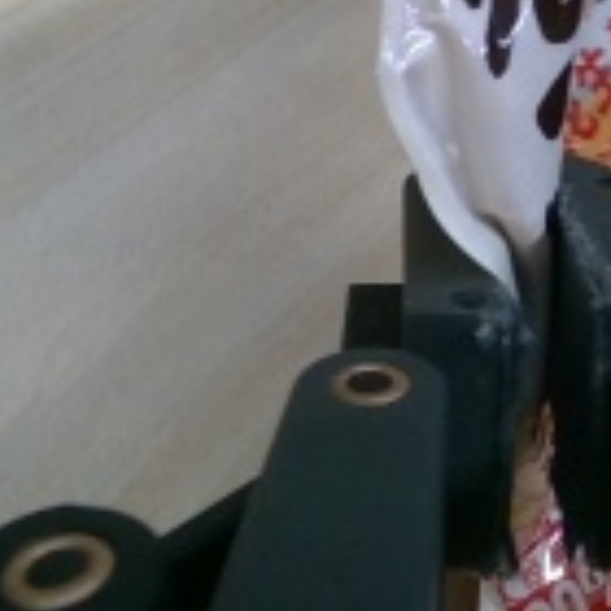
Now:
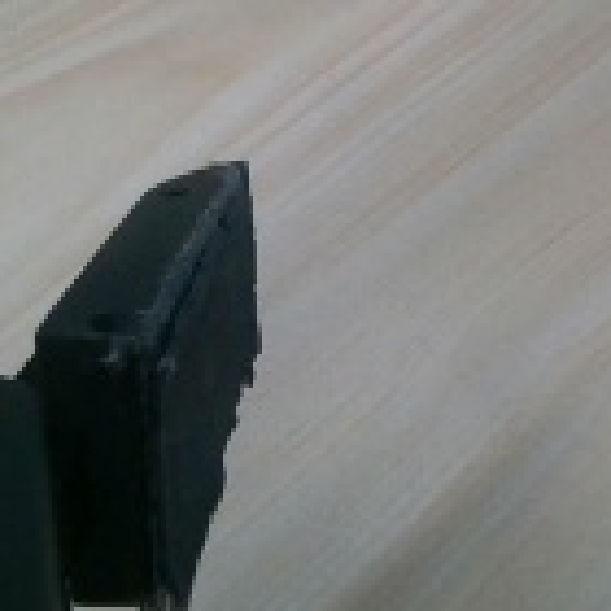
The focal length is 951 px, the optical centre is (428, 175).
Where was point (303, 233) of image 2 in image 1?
out of view
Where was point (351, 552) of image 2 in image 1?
out of view
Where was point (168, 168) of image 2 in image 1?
out of view
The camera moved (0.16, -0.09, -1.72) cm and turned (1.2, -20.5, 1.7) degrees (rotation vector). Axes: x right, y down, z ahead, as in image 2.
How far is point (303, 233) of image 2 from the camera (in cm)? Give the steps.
Same point in image 1: out of view, so can't triangulate
Estimated depth: about 18.4 cm
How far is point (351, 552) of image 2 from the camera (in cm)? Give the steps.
Same point in image 1: out of view, so can't triangulate
Estimated depth: about 15.1 cm
